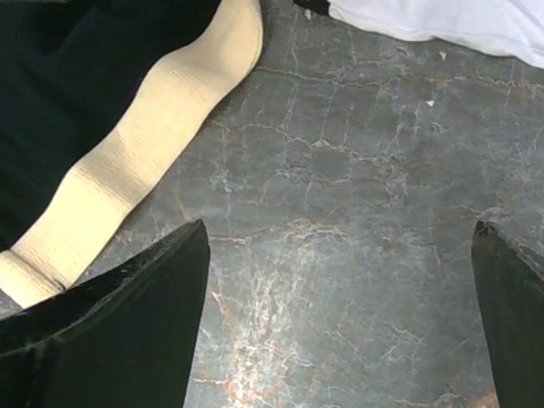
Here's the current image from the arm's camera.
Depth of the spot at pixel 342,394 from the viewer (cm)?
24.9
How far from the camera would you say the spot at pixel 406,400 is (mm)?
239
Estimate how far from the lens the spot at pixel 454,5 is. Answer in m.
0.248
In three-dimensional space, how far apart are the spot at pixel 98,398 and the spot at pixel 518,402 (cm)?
7.7
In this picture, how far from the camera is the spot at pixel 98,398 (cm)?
8.8
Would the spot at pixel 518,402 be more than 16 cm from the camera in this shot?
No
